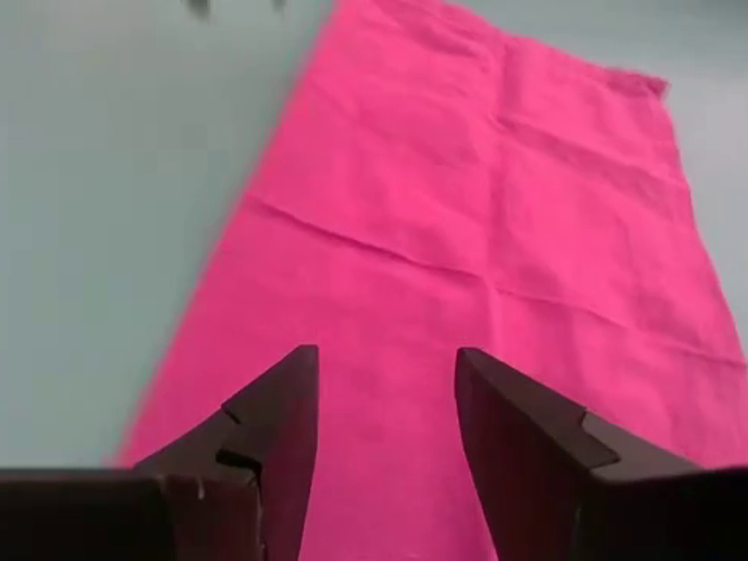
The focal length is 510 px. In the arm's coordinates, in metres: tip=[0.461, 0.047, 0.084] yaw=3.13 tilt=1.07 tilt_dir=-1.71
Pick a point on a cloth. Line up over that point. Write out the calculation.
Cloth: pixel (462, 217)
Spot straight below the gripper: (322, 476)
Offset right in the image ≈ 0.060 m
Offset up in the image ≈ 0.118 m
Image right, in the arm's axes = (cos(yaw), sin(yaw)) = (cos(3.13), sin(3.13)) = (-1.000, 0.012)
Image up, in the arm's axes = (-sin(yaw), cos(yaw)) = (-0.012, -1.000)
Move = offset right * image right + offset up * image up = 0.060 * (-1.000, 0.012) + 0.118 * (-0.012, -1.000) = (-0.061, -0.117) m
Goal = tip + move = (0.461, 0.047) + (-0.061, -0.117) = (0.400, -0.070) m
Length of the move = sqrt((-0.061)^2 + (-0.117)^2) = 0.132 m
Lined up already (within 0.02 m)? 0.132 >= 0.02, so no
